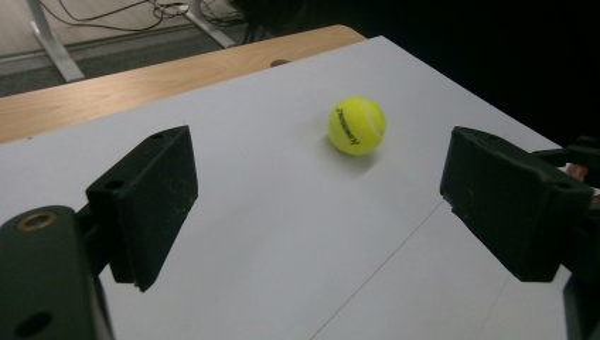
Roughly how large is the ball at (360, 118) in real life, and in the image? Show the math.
Real span ≈ 6.5 cm
Edge pixels: (343, 152), (370, 99)
Span in pixels = √((370 − 343)² + (152 − 99)²) = 59 px
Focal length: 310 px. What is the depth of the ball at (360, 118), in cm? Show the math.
Distance = focal length × real span / span in pixels = 310 × 6.5 / 59 = 34.2 cm
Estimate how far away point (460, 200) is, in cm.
9.4
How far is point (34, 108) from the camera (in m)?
0.344
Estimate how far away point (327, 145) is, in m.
0.372
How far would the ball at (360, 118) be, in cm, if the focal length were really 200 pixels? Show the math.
Distance = focal length × real span / span in pixels = 200 × 6.5 / 59 = 22.0 cm
